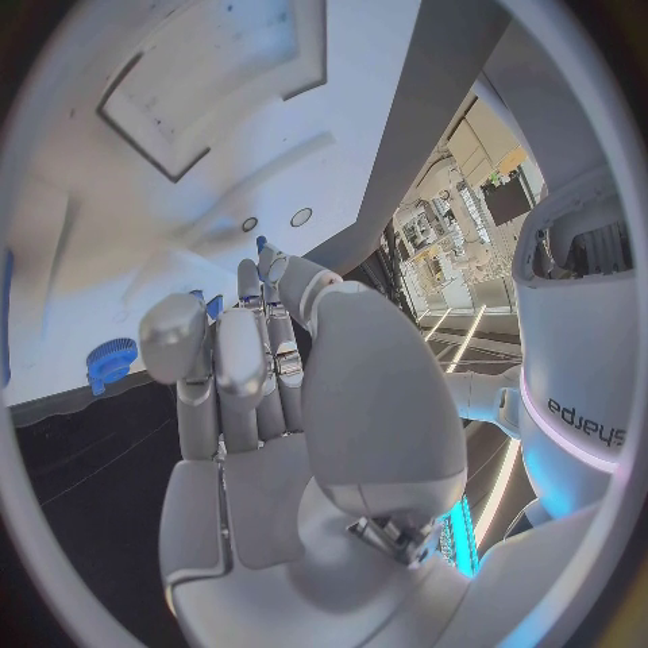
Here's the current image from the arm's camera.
1. Determine whether the surface at [339, 131] is positioned farther from the camera than the surface at [323, 177].
No
2. How far is the surface at [166, 420] from me, looking through this camera, in inches? A rough figure will do.
24
3. Relative to the camera, is the surface at [312, 234] farther off than the surface at [313, 126]?
Yes
4. Now determine: the surface at [169, 212] or the surface at [338, 146], which is farther from the camera?
surface at [338, 146]
5. how far apart the surface at [323, 177] and the surface at [313, 126]
Report lengths in inches. A rough figure will do.
2
